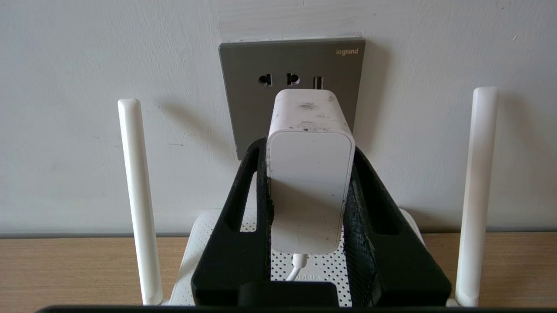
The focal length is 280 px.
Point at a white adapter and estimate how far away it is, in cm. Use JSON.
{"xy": [310, 139], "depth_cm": 9.3}
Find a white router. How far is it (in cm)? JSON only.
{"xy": [329, 265], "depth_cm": 23.4}
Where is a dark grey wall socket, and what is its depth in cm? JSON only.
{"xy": [267, 66], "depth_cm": 16.2}
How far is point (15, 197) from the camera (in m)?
0.252
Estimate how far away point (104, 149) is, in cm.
21.8
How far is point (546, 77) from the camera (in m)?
0.175
